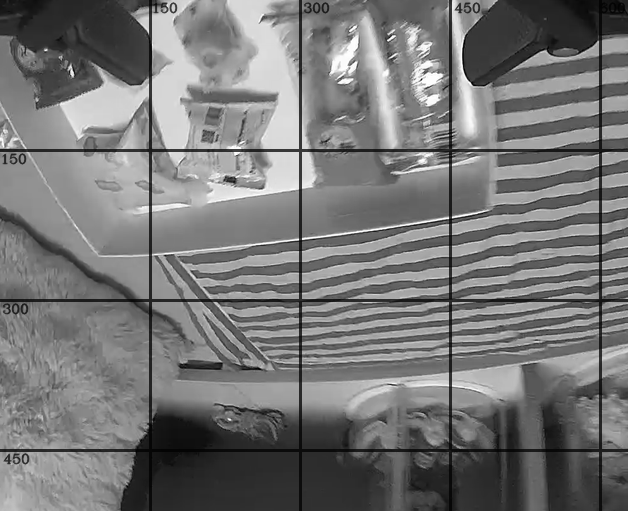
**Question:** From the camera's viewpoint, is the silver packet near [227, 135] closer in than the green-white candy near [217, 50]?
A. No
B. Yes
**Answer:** A. No

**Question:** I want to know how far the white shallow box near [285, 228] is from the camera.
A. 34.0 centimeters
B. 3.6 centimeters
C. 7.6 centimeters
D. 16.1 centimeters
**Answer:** A. 34.0 centimeters

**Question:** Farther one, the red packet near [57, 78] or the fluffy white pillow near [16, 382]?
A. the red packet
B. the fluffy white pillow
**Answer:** B. the fluffy white pillow

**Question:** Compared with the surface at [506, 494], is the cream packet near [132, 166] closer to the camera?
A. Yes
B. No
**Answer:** A. Yes

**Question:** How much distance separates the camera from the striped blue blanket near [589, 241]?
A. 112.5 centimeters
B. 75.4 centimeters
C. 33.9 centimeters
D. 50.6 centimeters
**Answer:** C. 33.9 centimeters

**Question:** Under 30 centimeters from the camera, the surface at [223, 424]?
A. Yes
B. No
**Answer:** B. No

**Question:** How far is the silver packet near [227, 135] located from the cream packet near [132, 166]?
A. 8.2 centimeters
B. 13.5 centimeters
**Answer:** A. 8.2 centimeters

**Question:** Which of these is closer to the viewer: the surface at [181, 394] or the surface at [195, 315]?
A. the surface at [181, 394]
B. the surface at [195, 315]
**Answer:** B. the surface at [195, 315]

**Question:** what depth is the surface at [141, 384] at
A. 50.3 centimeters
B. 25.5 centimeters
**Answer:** A. 50.3 centimeters

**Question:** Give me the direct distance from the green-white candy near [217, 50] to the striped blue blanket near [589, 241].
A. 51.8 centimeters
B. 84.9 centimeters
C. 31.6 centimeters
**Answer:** C. 31.6 centimeters

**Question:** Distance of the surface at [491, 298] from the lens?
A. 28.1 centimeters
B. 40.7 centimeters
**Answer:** B. 40.7 centimeters

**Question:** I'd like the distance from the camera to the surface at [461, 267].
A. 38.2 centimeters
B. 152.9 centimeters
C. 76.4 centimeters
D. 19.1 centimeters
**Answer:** A. 38.2 centimeters

